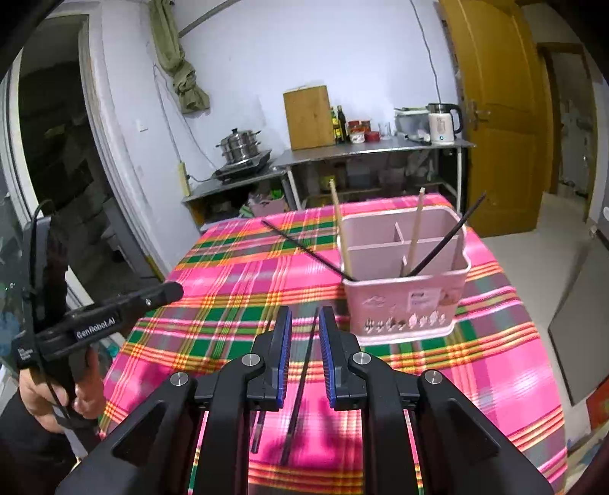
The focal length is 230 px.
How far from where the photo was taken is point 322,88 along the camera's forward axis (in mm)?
1278

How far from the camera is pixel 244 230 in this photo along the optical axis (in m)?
0.684

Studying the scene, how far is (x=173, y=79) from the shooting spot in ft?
3.871

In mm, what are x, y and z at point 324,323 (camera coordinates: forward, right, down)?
(108, 10, 32)

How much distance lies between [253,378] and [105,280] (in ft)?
11.302

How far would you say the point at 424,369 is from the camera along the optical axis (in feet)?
0.774

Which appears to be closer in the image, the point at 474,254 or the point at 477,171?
the point at 474,254

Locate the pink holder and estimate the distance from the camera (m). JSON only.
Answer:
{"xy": [404, 274], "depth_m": 0.238}

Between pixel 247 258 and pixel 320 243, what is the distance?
17.4 cm

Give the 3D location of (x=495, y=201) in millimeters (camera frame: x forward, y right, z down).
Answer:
(1198, 1347, -382)

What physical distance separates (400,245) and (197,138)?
1917 mm

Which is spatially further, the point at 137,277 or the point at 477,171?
the point at 137,277

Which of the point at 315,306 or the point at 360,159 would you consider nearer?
the point at 315,306

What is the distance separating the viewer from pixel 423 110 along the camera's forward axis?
108.1cm

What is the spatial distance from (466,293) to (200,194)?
1.483m

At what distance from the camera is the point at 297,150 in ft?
5.120

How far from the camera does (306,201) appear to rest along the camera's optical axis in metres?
1.608

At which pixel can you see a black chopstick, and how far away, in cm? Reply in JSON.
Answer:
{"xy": [301, 388], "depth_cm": 26.1}

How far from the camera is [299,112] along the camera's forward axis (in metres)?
1.410
